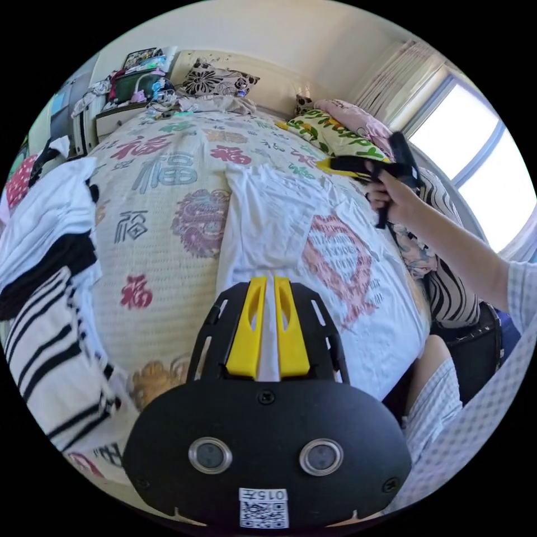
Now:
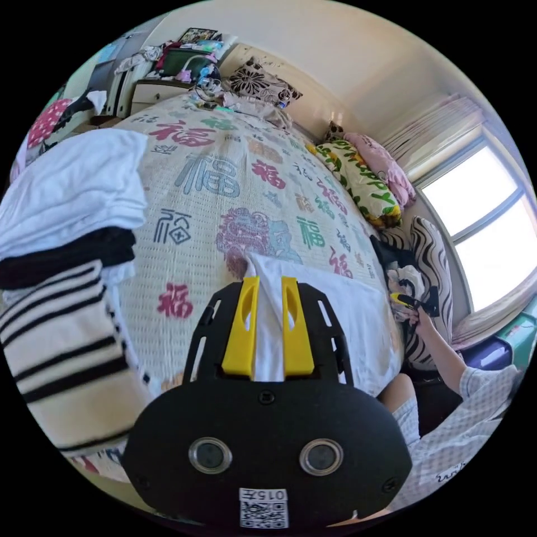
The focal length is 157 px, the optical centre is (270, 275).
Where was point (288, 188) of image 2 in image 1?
[255, 162]
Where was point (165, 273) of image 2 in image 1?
[126, 268]
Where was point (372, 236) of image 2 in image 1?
[367, 194]
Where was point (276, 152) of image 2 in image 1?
[239, 135]
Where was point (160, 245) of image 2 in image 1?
[120, 244]
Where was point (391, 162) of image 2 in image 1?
[367, 117]
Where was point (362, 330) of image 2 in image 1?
[373, 292]
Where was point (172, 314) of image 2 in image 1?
[133, 305]
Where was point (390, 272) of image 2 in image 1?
[396, 227]
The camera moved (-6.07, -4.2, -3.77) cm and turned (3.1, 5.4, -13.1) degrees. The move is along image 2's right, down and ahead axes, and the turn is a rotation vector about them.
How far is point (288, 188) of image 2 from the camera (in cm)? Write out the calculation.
Match in image 1: (255, 162)
Lens distortion: too large to triangulate
Estimated depth ≈ 42.0 cm
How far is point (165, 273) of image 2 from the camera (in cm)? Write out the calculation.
Match in image 1: (126, 268)
Lens distortion: too large to triangulate
Estimated depth ≈ 17.0 cm
